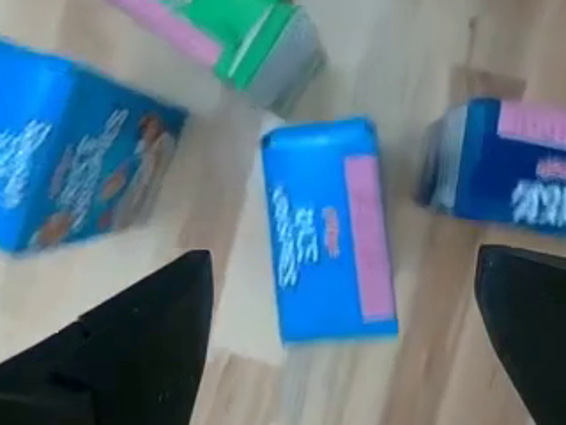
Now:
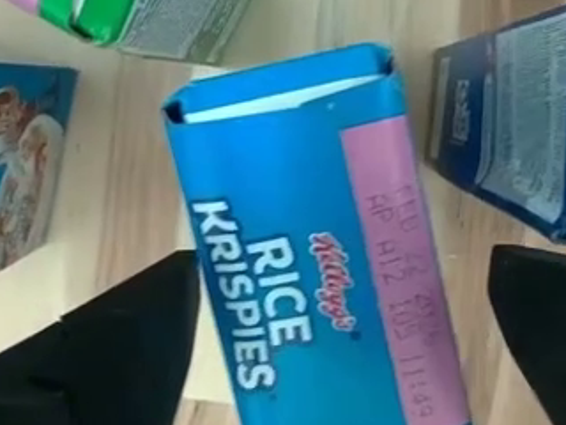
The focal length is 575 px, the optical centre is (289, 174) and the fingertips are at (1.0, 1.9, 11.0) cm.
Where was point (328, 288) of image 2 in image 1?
[329, 235]
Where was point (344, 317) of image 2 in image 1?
[335, 250]
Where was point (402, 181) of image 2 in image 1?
[373, 186]
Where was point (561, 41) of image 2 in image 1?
[463, 117]
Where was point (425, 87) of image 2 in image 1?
[417, 148]
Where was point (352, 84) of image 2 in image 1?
[353, 136]
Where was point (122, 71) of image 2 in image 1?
[215, 112]
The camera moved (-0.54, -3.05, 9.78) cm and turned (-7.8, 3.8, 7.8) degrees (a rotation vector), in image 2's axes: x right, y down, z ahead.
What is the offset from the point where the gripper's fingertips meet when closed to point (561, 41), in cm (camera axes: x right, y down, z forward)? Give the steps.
Same point in image 1: (463, 117)
Lens distortion: small
Corrected for the turn = (463, 117) rotated by (7.8, -3.8, -7.8) degrees = (411, 17)
Shift in x = 411 - 561 = -150 px
Pixels from centre = 411 - 289 = 122 px
Depth = (focal length · move right - pixels from centre · move ahead) / shift = (575 · (-0.54) - 122 · 9.78) / (-150) = (-310.5 - 1193.16) / (-150) = -1503.66 / (-150) = 10.0 cm
Right of the camera = (x - centre x) · depth / focal length = (561 - 289) · 10.0 / 575 = 4.7 cm
Down from the camera = (y - centre y) · depth / focal length = (41 - 174) · 10.0 / 575 = -2.3 cm
Offset = (right, down, depth) - fingertips = (4.7, -2.3, 10.0) - (1.0, 1.9, 11.0) = (3.7, -4.2, -1.0) cm
Between the fingers? no
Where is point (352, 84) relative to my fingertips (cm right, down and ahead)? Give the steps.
Same point in image 1: (353, 136)
Lens distortion: small
Corrected for the turn = (353, 136) rotated by (7.8, -3.8, -7.8) degrees = (304, 51)
Shift in x = 304 - 352 = -48 px
Pixels from centre = 304 - 289 = 15 px
Depth = (focal length · move right - pixels from centre · move ahead) / shift = (575 · (-0.54) - 15 · 9.78) / (-48) = (-310.5 - 146.7) / (-48) = -457.2 / (-48) = 9.5 cm
Right of the camera = (x - centre x) · depth / focal length = (352 - 289) · 9.5 / 575 = 1.0 cm
Down from the camera = (y - centre y) · depth / focal length = (84 - 174) · 9.5 / 575 = -1.5 cm
Offset = (right, down, depth) - fingertips = (1.0, -1.5, 9.5) - (1.0, 1.9, 11.0) = (0.0, -3.4, -1.5) cm
Between the fingers? no
